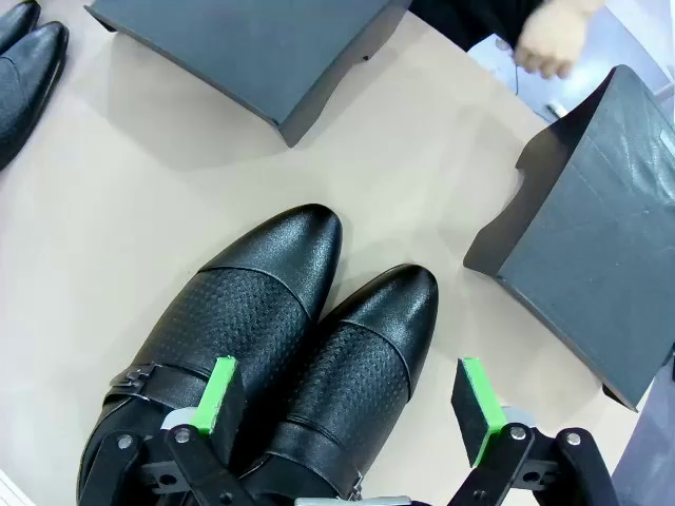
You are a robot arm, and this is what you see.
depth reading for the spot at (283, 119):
23 centimetres.
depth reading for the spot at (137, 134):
27 centimetres.
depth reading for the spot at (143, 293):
25 centimetres.
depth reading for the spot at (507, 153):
32 centimetres.
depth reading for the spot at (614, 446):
30 centimetres.
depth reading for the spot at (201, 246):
26 centimetres.
